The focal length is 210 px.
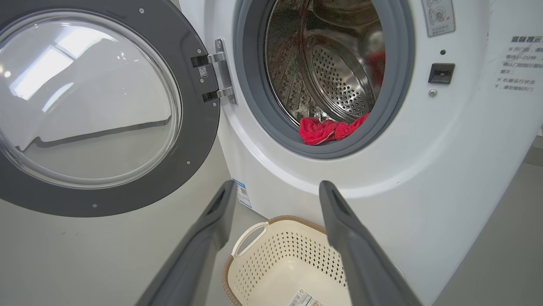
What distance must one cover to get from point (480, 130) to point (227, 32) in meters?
0.44

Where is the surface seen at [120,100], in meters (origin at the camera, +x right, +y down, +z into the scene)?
(-0.279, -0.098, 0.382)

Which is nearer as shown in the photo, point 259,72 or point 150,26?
point 150,26

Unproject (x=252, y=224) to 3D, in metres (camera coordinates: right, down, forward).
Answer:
(-0.057, 0.235, 0.682)

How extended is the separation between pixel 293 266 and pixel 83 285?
590 millimetres

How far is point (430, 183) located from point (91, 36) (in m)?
0.56

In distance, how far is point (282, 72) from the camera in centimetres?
60.2

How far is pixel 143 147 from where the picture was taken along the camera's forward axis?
0.44 meters

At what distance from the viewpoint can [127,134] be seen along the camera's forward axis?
0.41m

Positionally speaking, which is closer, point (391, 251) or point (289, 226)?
point (391, 251)

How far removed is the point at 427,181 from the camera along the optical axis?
0.902 ft

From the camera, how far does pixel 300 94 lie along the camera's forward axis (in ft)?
2.18

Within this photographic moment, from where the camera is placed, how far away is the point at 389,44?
9.75 inches

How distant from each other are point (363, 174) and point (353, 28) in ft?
1.40

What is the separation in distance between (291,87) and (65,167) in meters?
0.57

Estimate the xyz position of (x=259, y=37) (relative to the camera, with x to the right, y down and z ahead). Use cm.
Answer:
(-2.1, -24.3, 43.3)

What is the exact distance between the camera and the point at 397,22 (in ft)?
0.77

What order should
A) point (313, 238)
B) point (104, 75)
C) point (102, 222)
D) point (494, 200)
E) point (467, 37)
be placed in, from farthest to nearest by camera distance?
point (102, 222)
point (313, 238)
point (104, 75)
point (494, 200)
point (467, 37)

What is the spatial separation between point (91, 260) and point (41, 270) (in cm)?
15.7

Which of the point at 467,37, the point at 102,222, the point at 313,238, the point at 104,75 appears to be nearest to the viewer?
the point at 467,37

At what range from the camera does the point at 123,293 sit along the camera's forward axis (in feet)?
1.74

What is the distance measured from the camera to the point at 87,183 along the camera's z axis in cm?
39.6

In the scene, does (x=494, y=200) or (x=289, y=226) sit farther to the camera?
(x=289, y=226)
